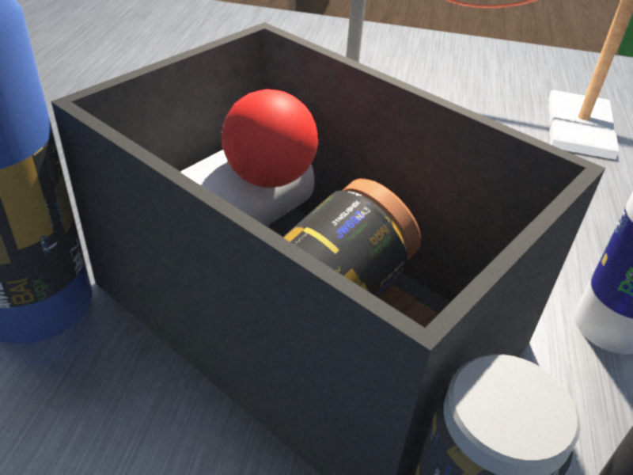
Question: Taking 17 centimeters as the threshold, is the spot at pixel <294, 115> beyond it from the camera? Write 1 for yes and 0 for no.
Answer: 1

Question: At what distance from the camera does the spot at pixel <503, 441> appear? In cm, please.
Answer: 27.4 centimeters.

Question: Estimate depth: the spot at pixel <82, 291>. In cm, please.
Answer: 49.2 centimeters.

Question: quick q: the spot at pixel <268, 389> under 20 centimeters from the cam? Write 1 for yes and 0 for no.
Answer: 0

